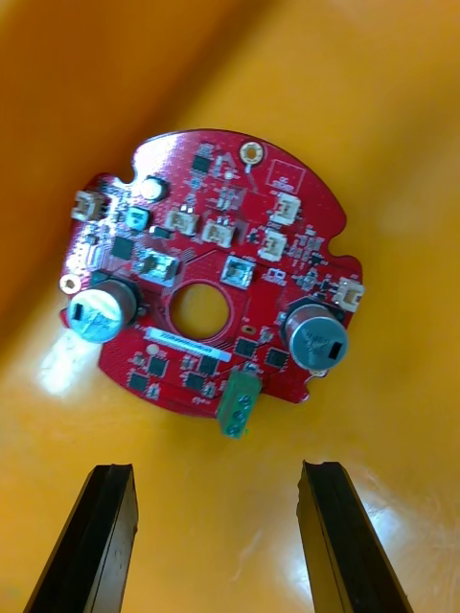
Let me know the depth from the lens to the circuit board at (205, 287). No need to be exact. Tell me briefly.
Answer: 12 centimetres from the camera.
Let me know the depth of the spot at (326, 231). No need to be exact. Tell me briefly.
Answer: 11 centimetres from the camera.
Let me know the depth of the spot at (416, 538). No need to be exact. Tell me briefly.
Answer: 13 centimetres from the camera.
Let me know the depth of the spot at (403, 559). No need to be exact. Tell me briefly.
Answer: 14 centimetres from the camera.
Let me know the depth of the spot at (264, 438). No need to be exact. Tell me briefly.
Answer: 13 centimetres from the camera.
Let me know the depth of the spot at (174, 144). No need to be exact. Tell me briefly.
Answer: 11 centimetres from the camera.
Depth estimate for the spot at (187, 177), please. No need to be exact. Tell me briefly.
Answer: I'd say 11 centimetres.
